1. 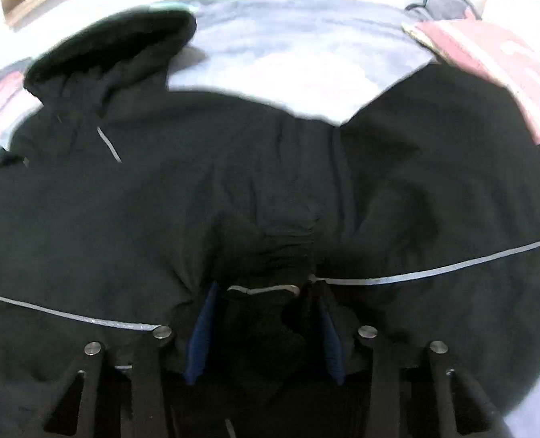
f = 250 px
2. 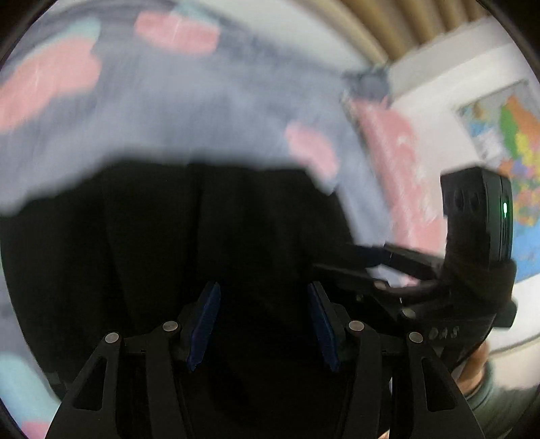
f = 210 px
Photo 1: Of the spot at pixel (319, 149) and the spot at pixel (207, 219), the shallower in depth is the spot at pixel (207, 219).
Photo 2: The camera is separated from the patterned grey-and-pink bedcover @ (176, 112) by 24.3 cm.
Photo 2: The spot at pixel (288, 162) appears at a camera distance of 35.1 cm.
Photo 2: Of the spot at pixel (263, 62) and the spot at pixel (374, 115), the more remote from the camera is the spot at pixel (374, 115).
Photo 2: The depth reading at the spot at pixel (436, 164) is 71.0 cm.
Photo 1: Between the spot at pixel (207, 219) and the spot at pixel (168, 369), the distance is 9.4 cm.
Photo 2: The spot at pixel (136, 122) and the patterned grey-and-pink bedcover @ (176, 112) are 6.3 cm apart.
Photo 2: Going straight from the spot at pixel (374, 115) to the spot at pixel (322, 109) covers 26.2 cm.
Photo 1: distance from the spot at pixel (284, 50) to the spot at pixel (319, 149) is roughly 24.3 cm
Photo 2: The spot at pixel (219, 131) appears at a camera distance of 28.1 cm.
